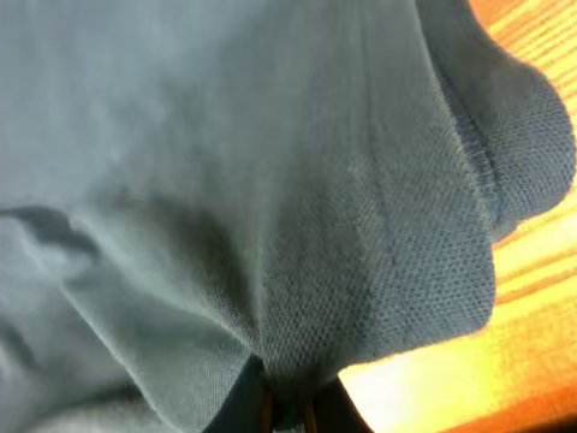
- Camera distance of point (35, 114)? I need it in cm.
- 26 centimeters
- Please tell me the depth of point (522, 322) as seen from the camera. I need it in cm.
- 23 centimeters
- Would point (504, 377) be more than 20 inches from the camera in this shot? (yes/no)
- No
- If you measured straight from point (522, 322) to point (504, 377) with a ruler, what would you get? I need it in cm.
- 4 centimeters
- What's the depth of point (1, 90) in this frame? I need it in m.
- 0.26 meters
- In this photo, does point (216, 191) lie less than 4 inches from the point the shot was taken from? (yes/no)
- No
